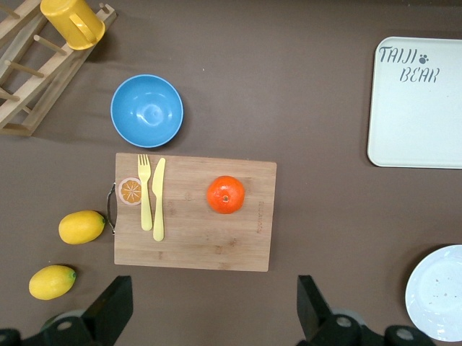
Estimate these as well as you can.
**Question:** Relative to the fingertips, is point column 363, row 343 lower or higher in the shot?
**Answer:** Lower

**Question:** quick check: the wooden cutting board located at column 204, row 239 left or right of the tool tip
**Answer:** Left

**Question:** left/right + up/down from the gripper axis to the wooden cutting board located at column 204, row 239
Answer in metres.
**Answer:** 0.051 m to the left, 0.110 m down

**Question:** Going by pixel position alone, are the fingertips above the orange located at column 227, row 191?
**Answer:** No

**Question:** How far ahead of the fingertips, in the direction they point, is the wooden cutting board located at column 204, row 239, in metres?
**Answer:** 0.419 m

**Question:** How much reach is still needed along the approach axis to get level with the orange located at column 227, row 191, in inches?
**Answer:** 14.3 in

